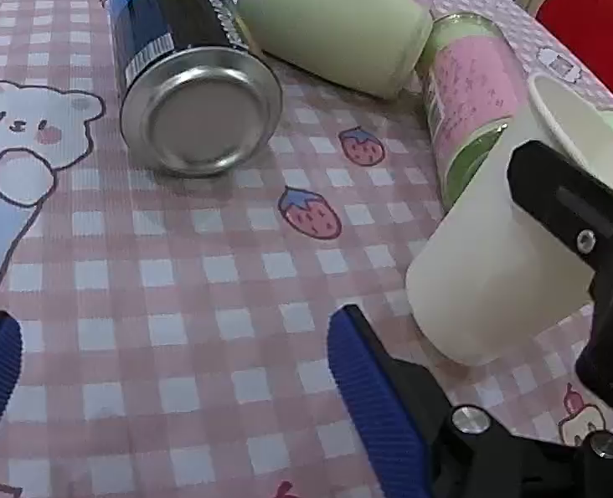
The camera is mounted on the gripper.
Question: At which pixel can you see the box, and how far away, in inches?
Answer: I don't see any box in this image.

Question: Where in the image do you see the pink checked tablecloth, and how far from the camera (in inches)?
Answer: (84,293), 6.6 in

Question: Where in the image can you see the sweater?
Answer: I don't see any sweater in this image.

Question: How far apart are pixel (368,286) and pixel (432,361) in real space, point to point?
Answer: About 1.6 in, straight-line.

